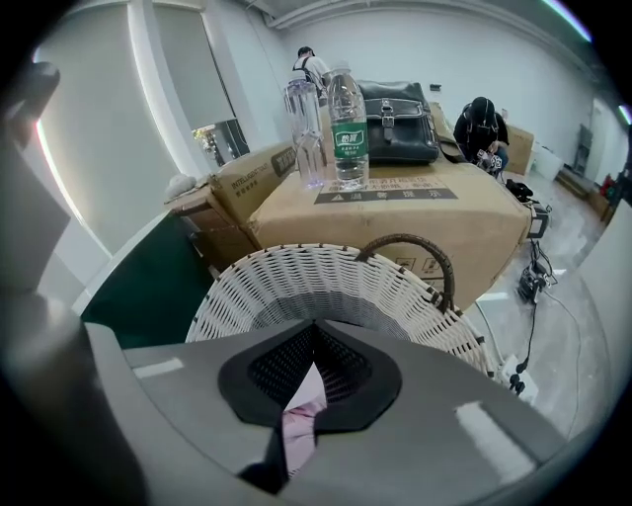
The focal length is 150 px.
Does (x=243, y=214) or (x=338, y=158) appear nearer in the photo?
(x=338, y=158)

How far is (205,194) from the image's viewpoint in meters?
0.396

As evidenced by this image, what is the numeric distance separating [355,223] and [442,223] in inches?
5.15

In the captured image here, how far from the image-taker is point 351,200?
0.783ft

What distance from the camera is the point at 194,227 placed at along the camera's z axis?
0.542 m

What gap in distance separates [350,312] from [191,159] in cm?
127.0

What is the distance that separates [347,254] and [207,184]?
1.583 ft

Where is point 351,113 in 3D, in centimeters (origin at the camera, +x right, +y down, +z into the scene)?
(5.3, -20.7, 18.0)

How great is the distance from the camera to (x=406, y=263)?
229mm

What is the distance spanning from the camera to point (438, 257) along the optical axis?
0.123 m

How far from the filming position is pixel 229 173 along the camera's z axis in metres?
0.407

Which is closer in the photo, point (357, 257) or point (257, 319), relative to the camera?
point (357, 257)

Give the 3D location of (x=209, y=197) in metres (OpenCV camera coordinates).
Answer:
(-0.329, -0.158, 0.390)

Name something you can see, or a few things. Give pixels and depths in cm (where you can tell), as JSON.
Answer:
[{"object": "black bag", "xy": [395, 123], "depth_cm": 25.3}, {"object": "basket", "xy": [295, 277], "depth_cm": 30.1}, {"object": "cloth", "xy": [299, 420]}]

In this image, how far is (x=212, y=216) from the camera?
0.456 meters

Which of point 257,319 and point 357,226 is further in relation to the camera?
point 257,319

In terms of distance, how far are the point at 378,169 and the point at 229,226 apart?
0.502 meters

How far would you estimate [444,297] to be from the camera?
126 mm
